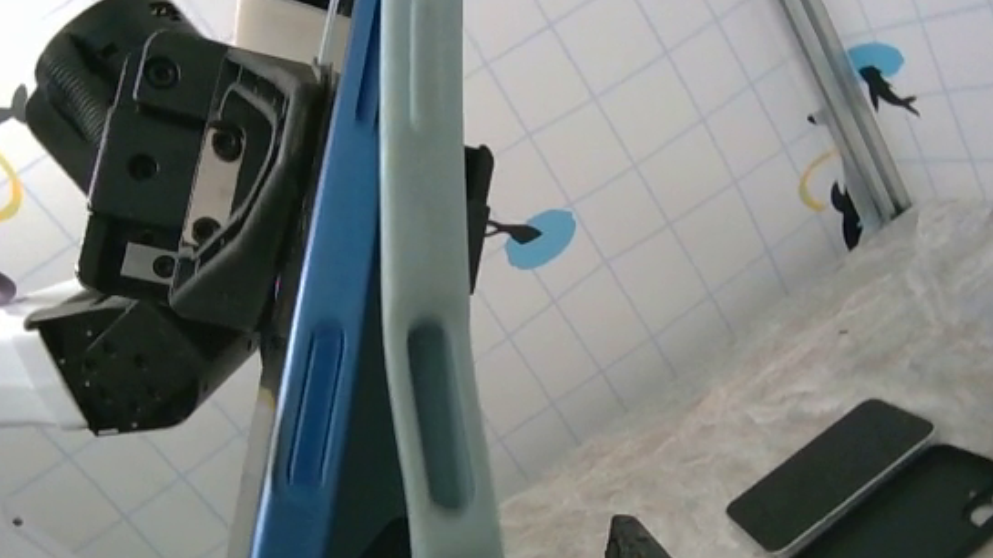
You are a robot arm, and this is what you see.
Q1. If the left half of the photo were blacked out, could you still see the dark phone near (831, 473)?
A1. yes

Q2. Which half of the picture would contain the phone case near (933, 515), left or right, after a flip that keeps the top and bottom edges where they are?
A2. left

